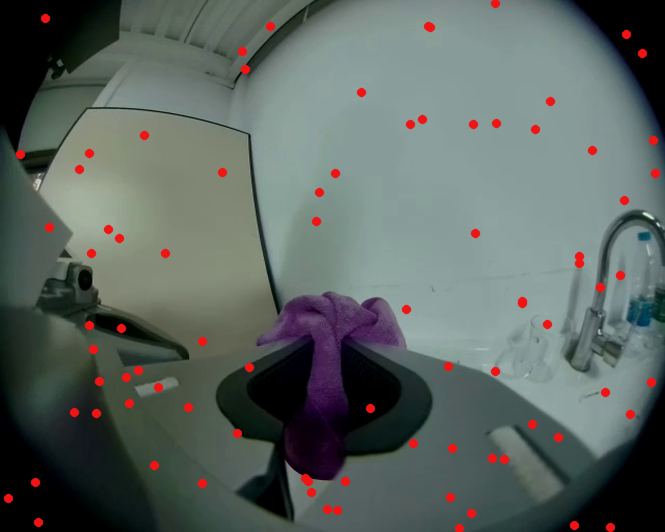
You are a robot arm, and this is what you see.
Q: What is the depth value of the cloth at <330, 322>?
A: Roughly 103 mm from the viewpoint.
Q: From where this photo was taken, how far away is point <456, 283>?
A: Maybe 252 mm.
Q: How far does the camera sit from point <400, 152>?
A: Looks like 286 mm.
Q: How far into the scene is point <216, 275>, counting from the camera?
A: It's about 448 mm away.
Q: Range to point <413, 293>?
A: Depth: 307 mm.
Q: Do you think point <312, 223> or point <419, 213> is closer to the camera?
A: Point <419, 213> is nearer.
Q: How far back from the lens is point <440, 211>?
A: Roughly 259 mm.
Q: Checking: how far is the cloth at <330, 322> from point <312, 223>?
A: Looks like 392 mm.
